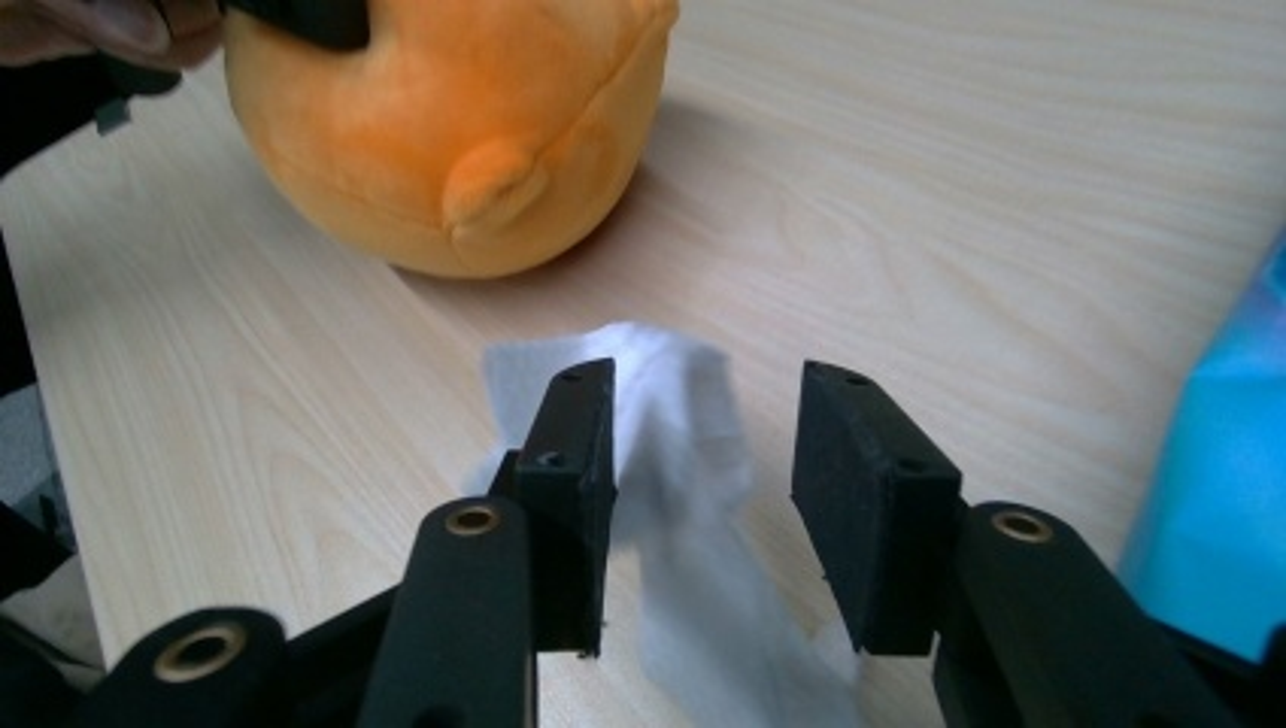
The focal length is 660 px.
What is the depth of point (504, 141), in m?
0.185
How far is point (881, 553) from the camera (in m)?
0.073
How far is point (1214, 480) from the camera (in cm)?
9.6
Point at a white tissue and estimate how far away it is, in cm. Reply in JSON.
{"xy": [735, 662], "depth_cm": 13.2}
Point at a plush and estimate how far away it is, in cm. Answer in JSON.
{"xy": [447, 141], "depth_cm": 18.4}
